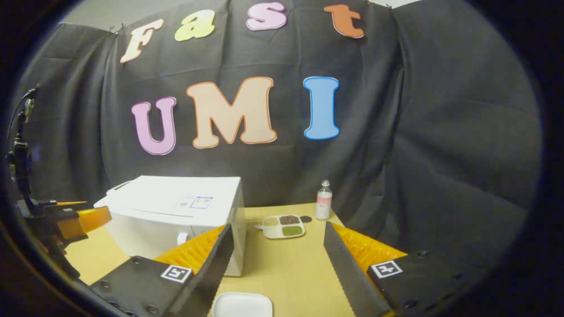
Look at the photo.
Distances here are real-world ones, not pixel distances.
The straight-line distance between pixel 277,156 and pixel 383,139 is fifty-two centimetres.
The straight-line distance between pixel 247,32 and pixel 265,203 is eighty-nine centimetres.
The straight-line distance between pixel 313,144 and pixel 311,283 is sixty centimetres.
